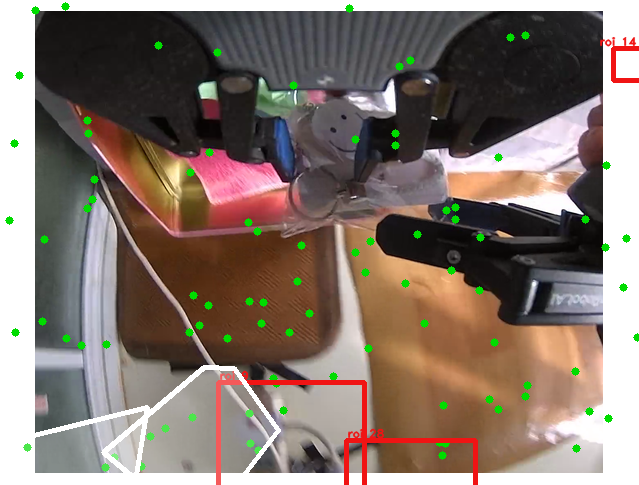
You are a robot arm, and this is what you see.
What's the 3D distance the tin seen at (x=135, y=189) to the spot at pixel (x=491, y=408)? 58.2 cm
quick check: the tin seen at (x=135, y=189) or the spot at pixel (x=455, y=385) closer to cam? the tin seen at (x=135, y=189)
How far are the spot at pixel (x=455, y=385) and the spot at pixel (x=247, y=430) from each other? 31.5 cm
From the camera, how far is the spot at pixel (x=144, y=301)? 40.6 cm
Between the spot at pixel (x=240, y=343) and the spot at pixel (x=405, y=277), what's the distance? 26.9 cm
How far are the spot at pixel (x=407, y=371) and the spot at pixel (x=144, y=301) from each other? 41.4 cm
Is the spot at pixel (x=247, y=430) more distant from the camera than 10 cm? yes
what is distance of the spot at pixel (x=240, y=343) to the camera 39.5 cm
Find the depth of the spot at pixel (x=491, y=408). 38.6 cm
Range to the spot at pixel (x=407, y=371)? 41.5 cm
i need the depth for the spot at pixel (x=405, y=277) 46.6 cm
